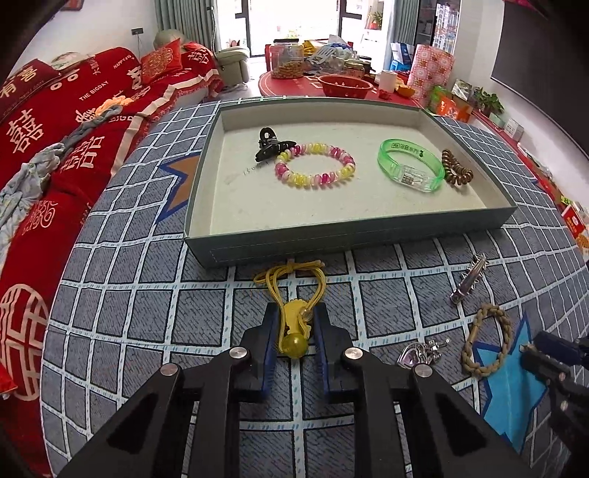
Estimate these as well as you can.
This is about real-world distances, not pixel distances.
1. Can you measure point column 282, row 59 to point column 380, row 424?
1323 millimetres.
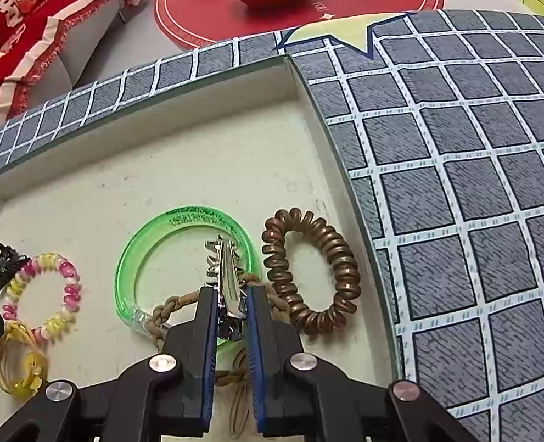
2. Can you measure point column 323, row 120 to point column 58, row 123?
286 millimetres.
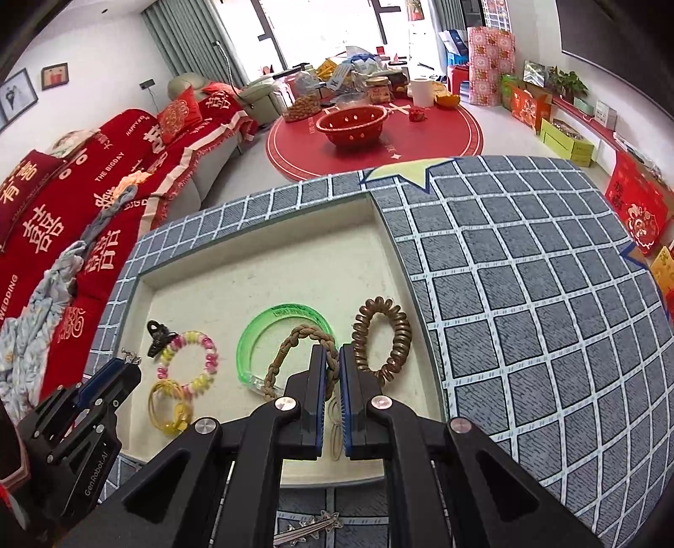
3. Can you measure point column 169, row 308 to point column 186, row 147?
1347 millimetres.
